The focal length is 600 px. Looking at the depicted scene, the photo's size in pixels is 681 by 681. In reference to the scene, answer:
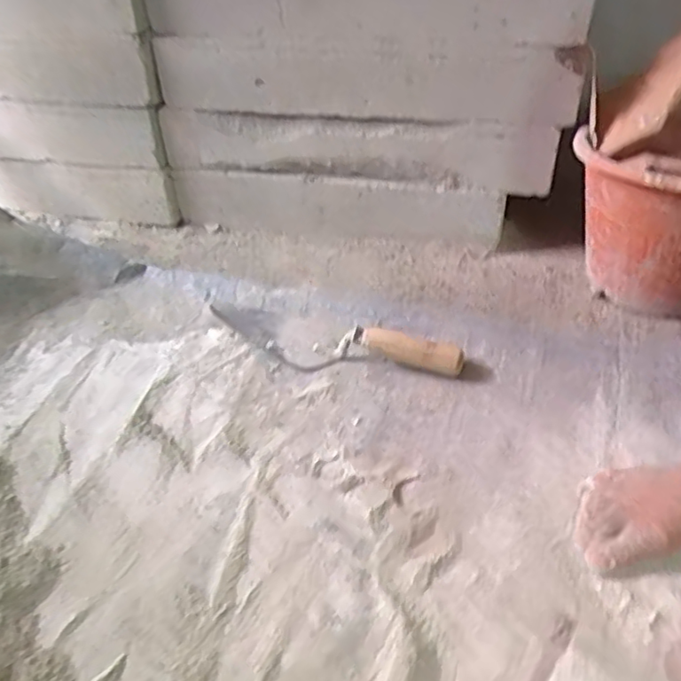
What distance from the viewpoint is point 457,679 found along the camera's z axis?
1.475 feet

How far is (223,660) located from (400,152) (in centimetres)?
69.1

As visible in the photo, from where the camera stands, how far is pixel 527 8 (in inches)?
28.65

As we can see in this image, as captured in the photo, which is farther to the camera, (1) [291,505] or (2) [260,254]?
(2) [260,254]

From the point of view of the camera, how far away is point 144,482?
591mm

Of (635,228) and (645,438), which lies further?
(635,228)

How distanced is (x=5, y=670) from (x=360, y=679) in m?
0.26

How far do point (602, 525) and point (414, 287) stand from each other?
434 millimetres

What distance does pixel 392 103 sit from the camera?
0.84m

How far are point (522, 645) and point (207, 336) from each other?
501mm

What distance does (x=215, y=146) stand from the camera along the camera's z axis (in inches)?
36.93

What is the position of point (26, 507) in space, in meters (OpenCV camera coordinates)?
(-0.300, 0.160, 0.574)

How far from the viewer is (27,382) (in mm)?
712

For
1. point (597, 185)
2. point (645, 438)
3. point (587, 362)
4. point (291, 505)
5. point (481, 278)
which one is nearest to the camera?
point (291, 505)

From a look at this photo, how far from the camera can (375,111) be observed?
0.86 m

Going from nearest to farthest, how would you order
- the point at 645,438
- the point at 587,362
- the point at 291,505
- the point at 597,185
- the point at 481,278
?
the point at 291,505 < the point at 645,438 < the point at 587,362 < the point at 597,185 < the point at 481,278

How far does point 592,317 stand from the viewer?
2.602 ft

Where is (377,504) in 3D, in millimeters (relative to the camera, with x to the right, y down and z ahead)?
(35, 155, 565)

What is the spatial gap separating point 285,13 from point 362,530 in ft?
2.23

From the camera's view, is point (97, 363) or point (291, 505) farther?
point (97, 363)

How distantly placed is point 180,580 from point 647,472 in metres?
0.43

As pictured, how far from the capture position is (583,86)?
767 millimetres

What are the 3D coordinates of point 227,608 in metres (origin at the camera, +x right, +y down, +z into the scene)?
(-0.093, 0.220, 0.494)
